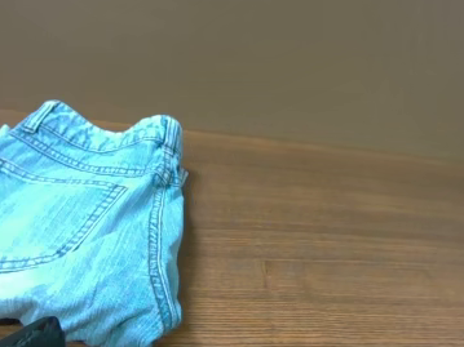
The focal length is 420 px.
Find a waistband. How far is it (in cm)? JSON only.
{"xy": [54, 118], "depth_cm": 42.9}
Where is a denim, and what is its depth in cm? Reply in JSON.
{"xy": [34, 235], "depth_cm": 32.1}
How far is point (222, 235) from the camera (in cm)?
41.0
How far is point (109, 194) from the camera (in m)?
0.372
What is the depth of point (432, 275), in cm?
41.6
